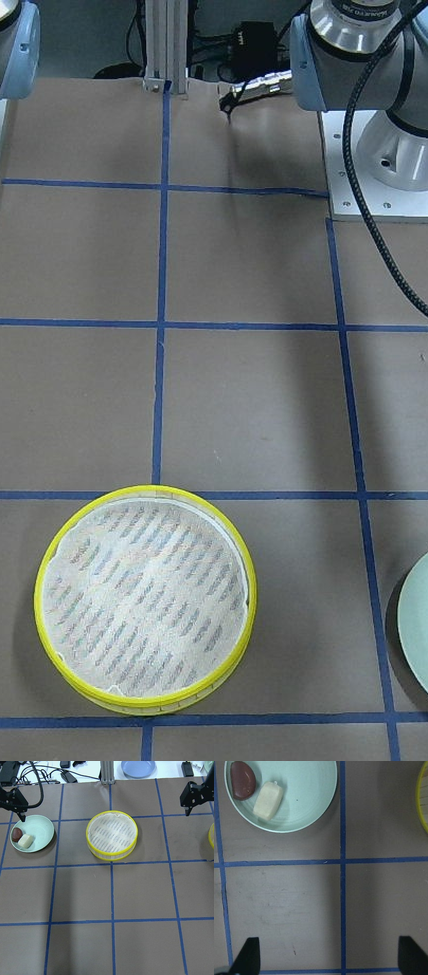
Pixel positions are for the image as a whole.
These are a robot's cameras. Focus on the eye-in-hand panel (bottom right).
The separation between the fingertips and the brown bun at (242,779) measures 32.5 centimetres.
Measured sideways from the fingers, the position of the cream bun at (269,800) is 8.5 centimetres left.
The TCP, moving up or down in the tool frame to center on the cream bun at (269,800), needs to go 13.5 centimetres up.
The depth at the cream bun at (269,800) is 39.6 centimetres.
